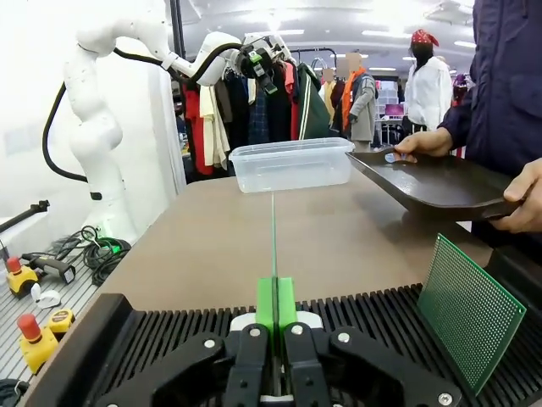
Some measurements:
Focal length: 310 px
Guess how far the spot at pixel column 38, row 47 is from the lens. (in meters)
1.493 m
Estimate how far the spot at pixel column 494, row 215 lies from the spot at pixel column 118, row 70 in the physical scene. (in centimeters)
205.4 cm
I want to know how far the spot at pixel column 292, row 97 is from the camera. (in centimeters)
182.0 cm
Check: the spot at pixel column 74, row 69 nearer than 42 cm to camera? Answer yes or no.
no
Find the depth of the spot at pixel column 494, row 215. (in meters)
0.308 m
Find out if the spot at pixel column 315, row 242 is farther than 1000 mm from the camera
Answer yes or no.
no
